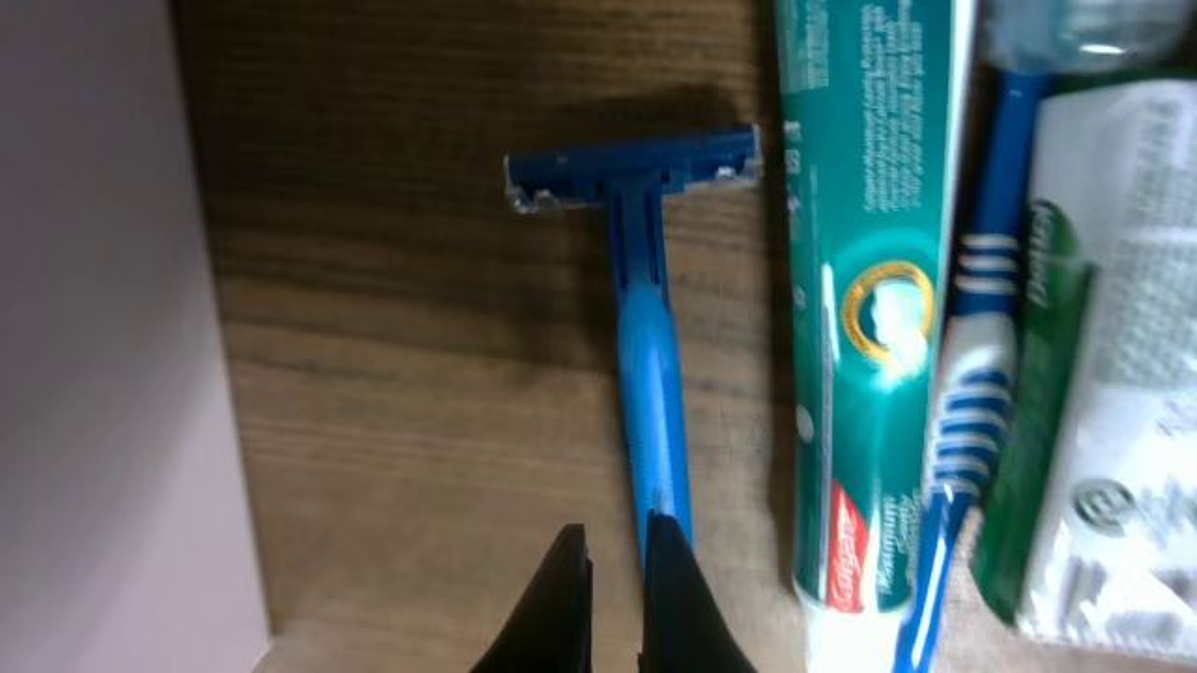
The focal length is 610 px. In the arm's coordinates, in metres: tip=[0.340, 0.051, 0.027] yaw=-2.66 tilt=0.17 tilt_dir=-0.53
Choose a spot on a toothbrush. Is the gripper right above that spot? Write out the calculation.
Toothbrush: pixel (969, 410)
Spot straight below the gripper: (608, 453)
Offset right in the image ≈ 0.063 m
Offset up in the image ≈ 0.019 m
Image right, in the arm's axes = (cos(yaw), sin(yaw)) = (cos(-2.66), sin(-2.66)) = (-0.886, -0.463)
Image up, in the arm's axes = (-sin(yaw), cos(yaw)) = (0.463, -0.886)
Move = offset right × image right + offset up × image up = 0.063 × (-0.886, -0.463) + 0.019 × (0.463, -0.886) = (-0.047, -0.046) m
New position = tip + move = (0.340, 0.051) + (-0.047, -0.046) = (0.293, 0.005) m
Distance to move = √((-0.047)² + (-0.046)²) = 0.066 m
Lined up (within 0.02 m)? 0.066 ≥ 0.02, so no
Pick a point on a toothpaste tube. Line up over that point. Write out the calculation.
Toothpaste tube: pixel (874, 55)
Spot straight below the gripper: (608, 453)
Offset right in the image ≈ 0.039 m
Offset up in the image ≈ 0.075 m
Image right, in the arm's axes = (cos(yaw), sin(yaw)) = (cos(-2.66), sin(-2.66)) = (-0.886, -0.463)
Image up, in the arm's axes = (-sin(yaw), cos(yaw)) = (0.463, -0.886)
Move = offset right × image right + offset up × image up = 0.039 × (-0.886, -0.463) + 0.075 × (0.463, -0.886) = (0.000, -0.085) m
New position = tip + move = (0.340, 0.051) + (0.000, -0.085) = (0.340, -0.034) m
Distance to move = √(0.000² + (-0.085)²) = 0.085 m
Lined up before the move (within 0.02 m)? 0.085 ≥ 0.02, so no
